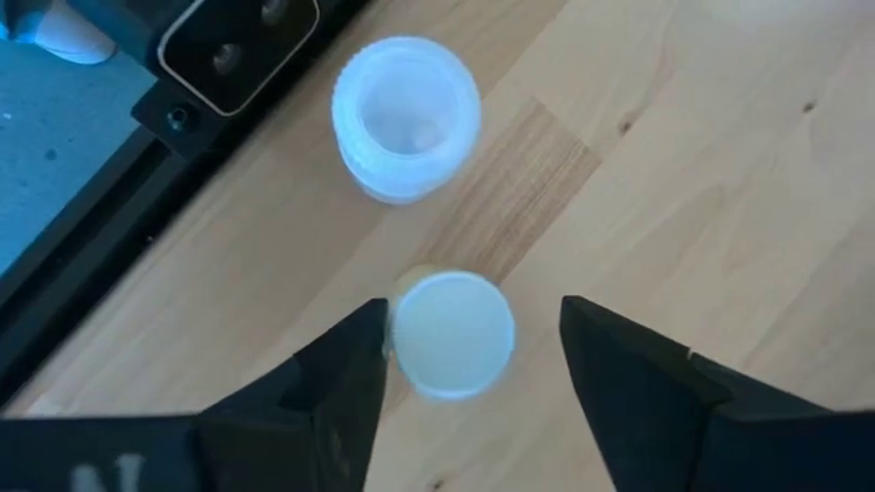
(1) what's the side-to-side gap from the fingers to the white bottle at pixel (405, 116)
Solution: left by 1.7 cm
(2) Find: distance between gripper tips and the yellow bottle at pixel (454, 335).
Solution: 2.0 cm
